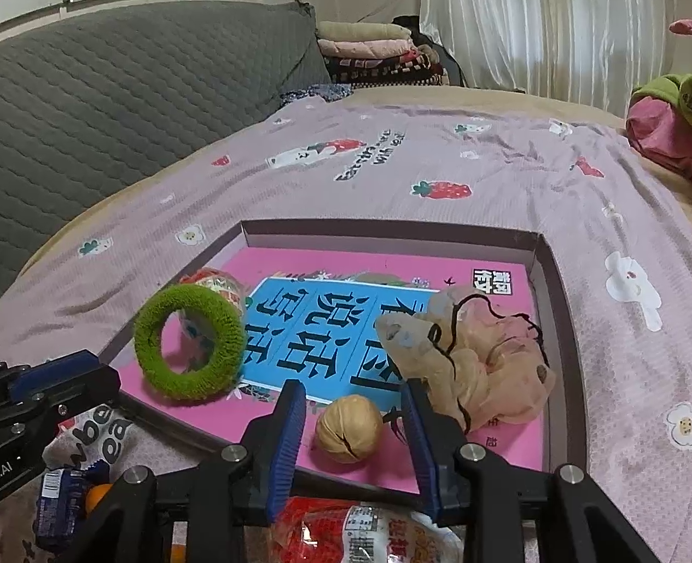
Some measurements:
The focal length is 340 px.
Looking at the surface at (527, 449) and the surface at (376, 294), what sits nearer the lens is the surface at (527, 449).
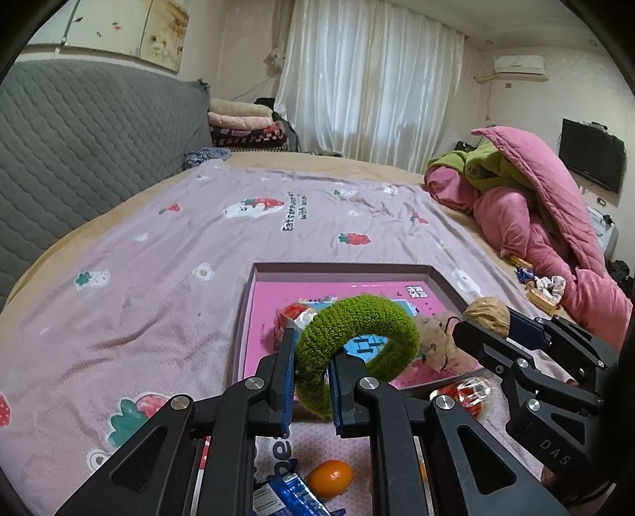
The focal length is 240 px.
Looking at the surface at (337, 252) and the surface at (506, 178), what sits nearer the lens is the surface at (337, 252).
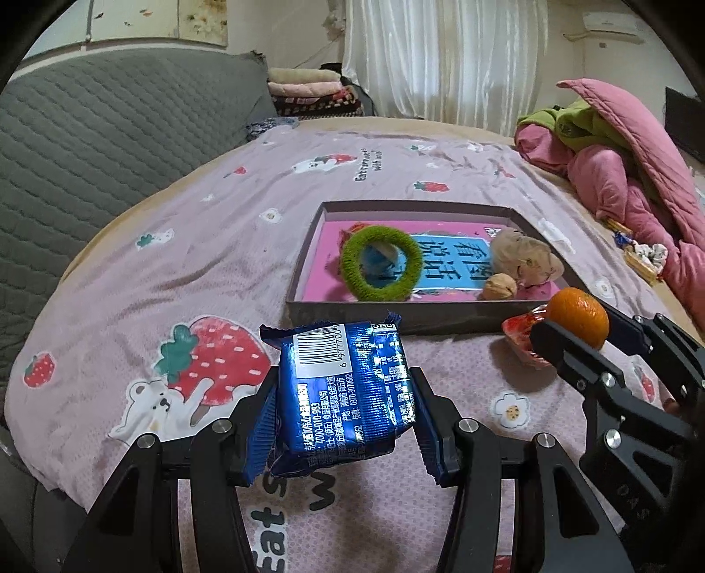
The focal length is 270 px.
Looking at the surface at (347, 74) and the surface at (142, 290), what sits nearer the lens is the surface at (142, 290).
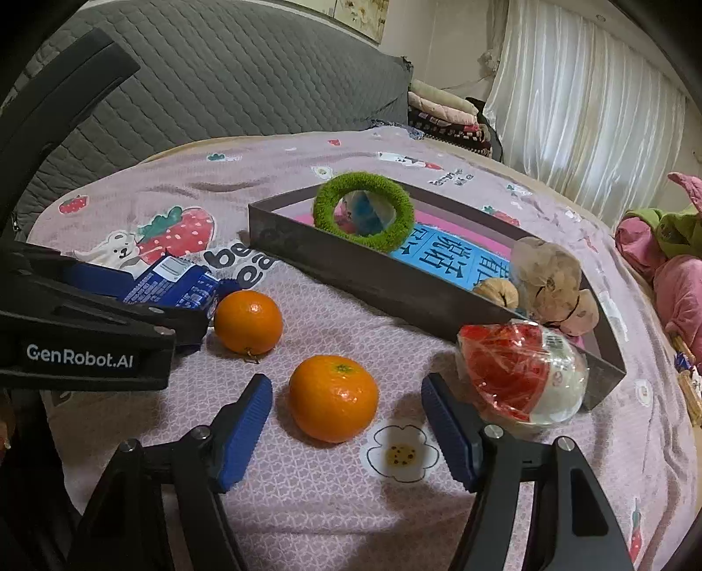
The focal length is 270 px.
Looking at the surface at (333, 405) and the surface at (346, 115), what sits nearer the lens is the surface at (333, 405).
